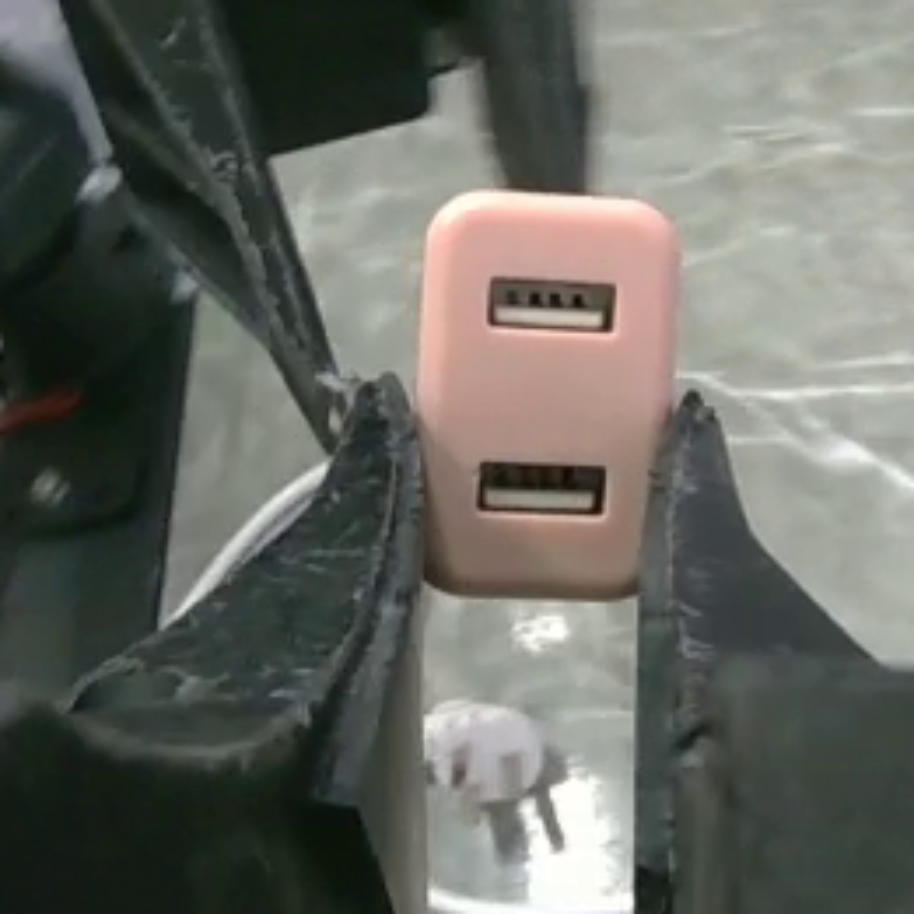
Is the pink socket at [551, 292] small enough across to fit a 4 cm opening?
yes

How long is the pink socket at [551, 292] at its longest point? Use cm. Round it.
4

